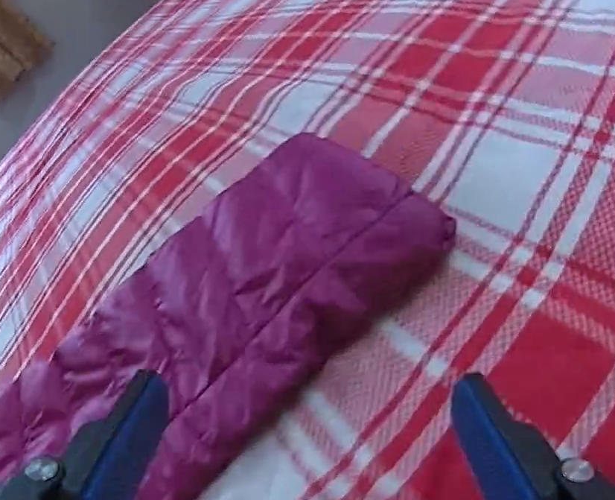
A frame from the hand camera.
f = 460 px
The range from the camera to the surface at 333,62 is 12 in.
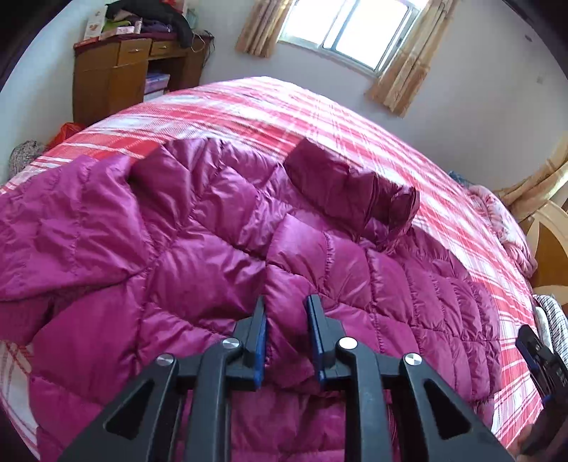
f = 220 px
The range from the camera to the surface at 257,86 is 23 in.
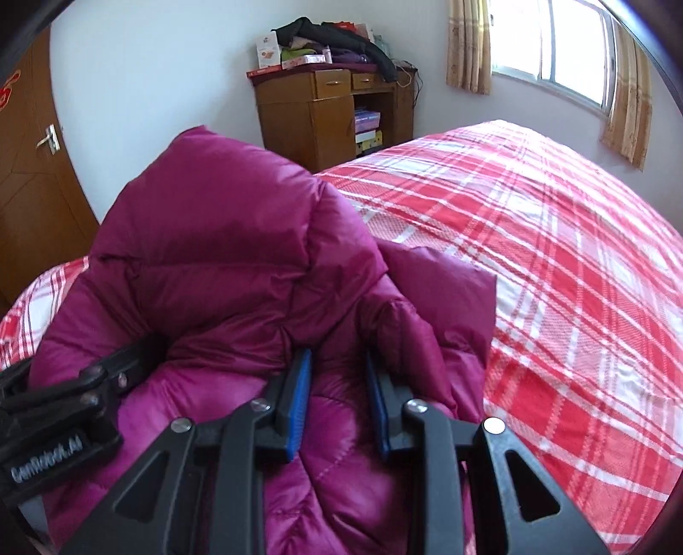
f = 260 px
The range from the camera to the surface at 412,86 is 51 in.
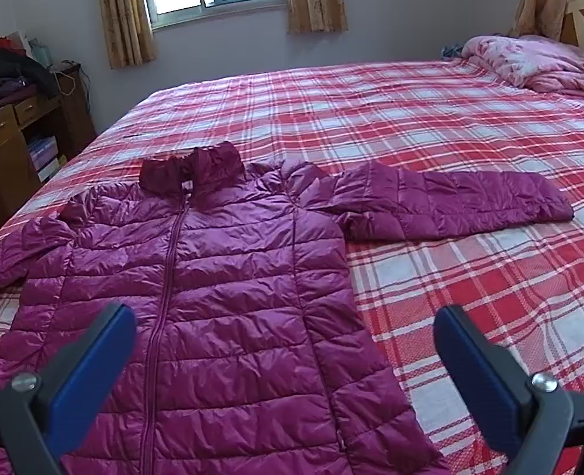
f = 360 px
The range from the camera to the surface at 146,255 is 17 in.
